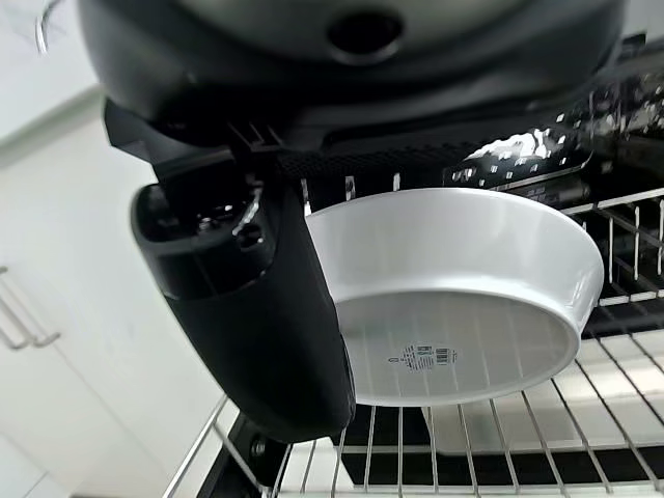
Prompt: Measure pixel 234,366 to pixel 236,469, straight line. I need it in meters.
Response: 0.183

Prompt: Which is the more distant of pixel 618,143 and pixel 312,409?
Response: pixel 618,143

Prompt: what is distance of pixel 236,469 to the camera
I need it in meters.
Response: 0.206

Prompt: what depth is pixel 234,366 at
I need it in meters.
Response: 0.070

